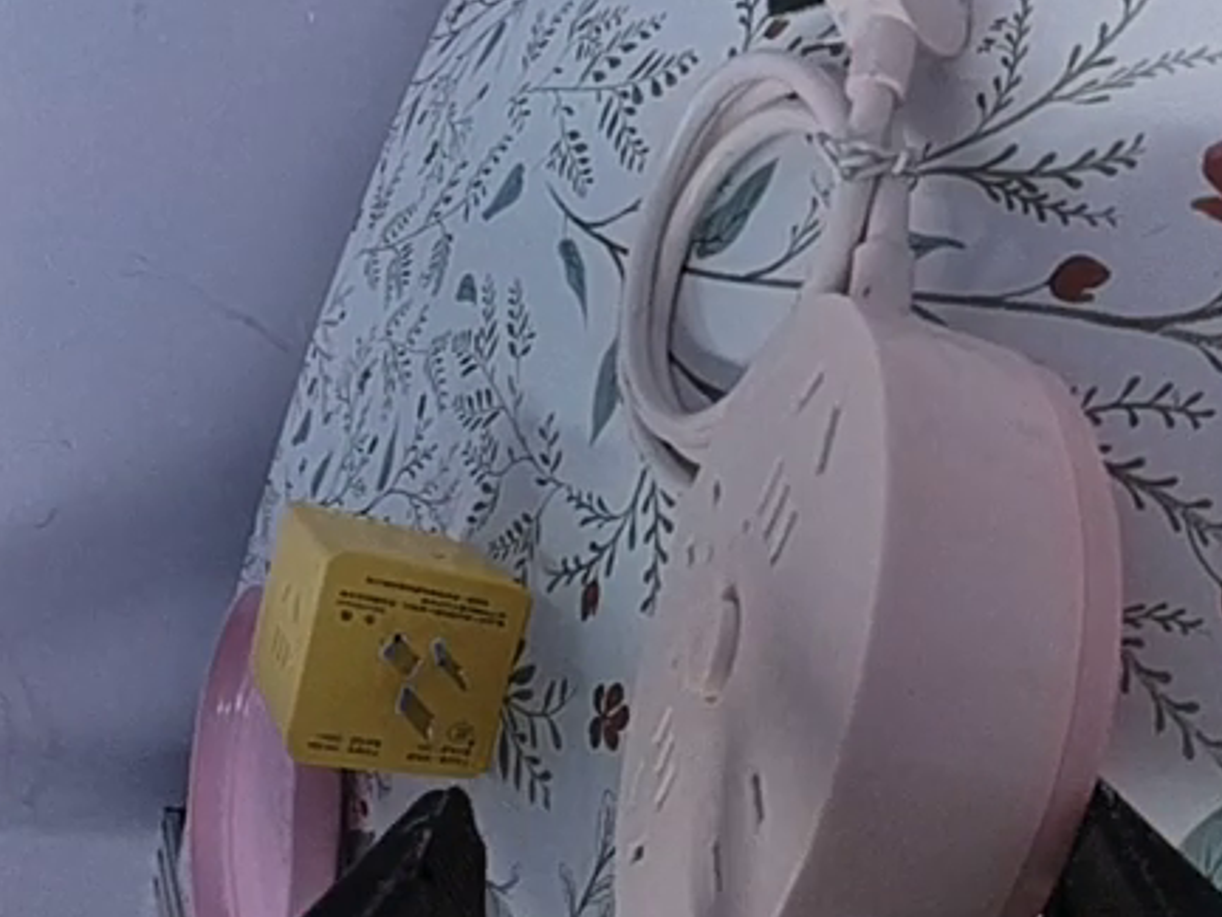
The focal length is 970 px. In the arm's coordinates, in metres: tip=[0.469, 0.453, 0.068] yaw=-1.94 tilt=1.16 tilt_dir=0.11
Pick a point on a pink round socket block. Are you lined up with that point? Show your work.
Pink round socket block: pixel (879, 675)
Spot straight below the gripper: (763, 838)
Gap right in the image ≈ 0.026 m
Gap up in the image ≈ 0.014 m
Image right, in the arm's axes = (cos(yaw), sin(yaw)) = (cos(-1.94), sin(-1.94)) = (-0.361, -0.933)
Image up, in the arm's axes = (-sin(yaw), cos(yaw)) = (0.933, -0.361)
Move = gap right × image right + gap up × image up = 0.026 × (-0.361, -0.933) + 0.014 × (0.933, -0.361) = (0.004, -0.029) m
Goal = tip + move = (0.469, 0.453) + (0.004, -0.029) = (0.473, 0.424) m
Length of the move = √(0.004² + (-0.029)²) = 0.029 m
Lined up (within 0.02 m)? 0.029 ≥ 0.02, so no
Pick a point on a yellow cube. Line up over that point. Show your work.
Yellow cube: pixel (390, 630)
Spot straight below the gripper: (763, 838)
Gap right in the image ≈ -0.157 m
Gap up in the image ≈ 0.050 m
Image right, in the arm's axes = (cos(yaw), sin(yaw)) = (cos(-1.94), sin(-1.94)) = (-0.361, -0.933)
Image up, in the arm's axes = (-sin(yaw), cos(yaw)) = (0.933, -0.361)
Move = gap right × image right + gap up × image up = -0.157 × (-0.361, -0.933) + 0.050 × (0.933, -0.361) = (0.103, 0.128) m
Goal = tip + move = (0.469, 0.453) + (0.103, 0.128) = (0.572, 0.581) m
Length of the move = √(0.103² + 0.128²) = 0.164 m
Lined up already (within 0.02 m)? 0.164 ≥ 0.02, so no
